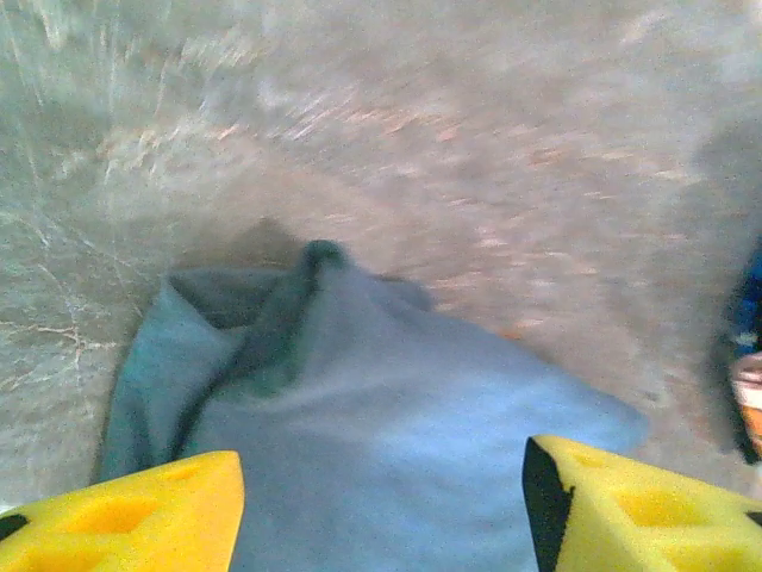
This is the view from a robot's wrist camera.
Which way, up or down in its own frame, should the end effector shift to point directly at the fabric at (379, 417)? Down.
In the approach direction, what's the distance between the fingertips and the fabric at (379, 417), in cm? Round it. Roughly 7 centimetres.
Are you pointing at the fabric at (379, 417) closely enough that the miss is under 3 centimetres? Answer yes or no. No.
